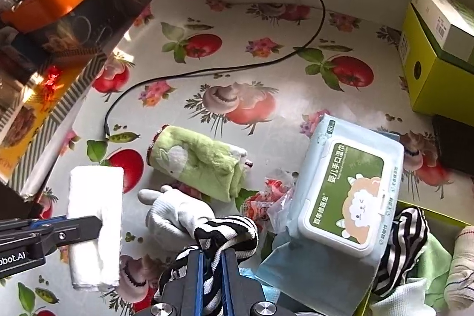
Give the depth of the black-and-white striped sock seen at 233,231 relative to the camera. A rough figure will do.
124 mm
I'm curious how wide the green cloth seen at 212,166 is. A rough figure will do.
56 mm
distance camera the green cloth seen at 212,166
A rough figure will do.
262 mm
